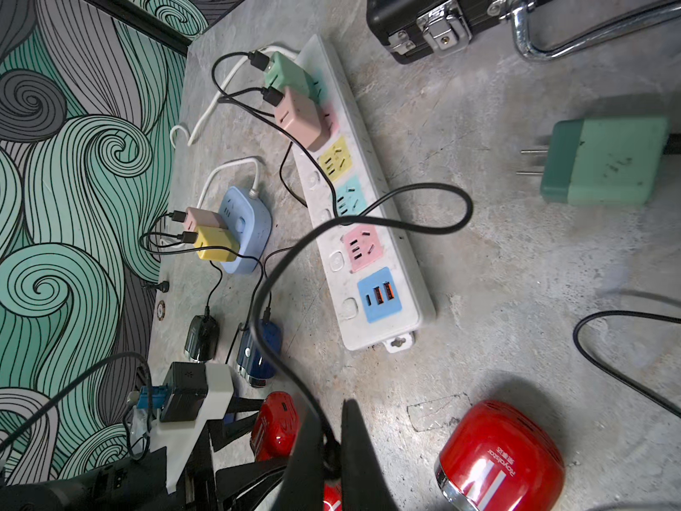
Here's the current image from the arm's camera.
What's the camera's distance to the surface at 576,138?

The surface at 576,138 appears at a camera distance of 0.165 m.

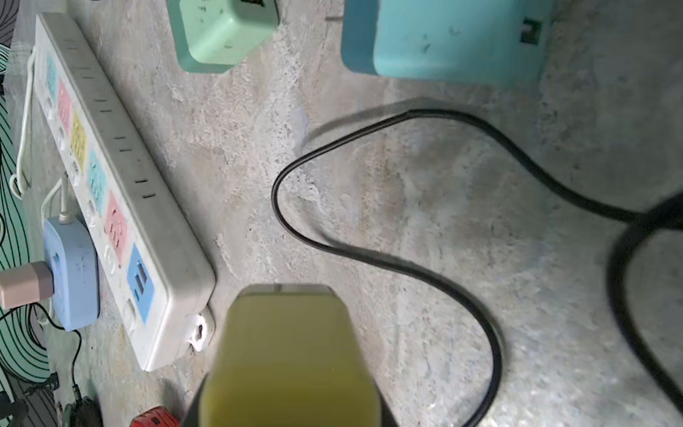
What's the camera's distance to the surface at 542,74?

The surface at 542,74 appears at a camera distance of 0.108 m.

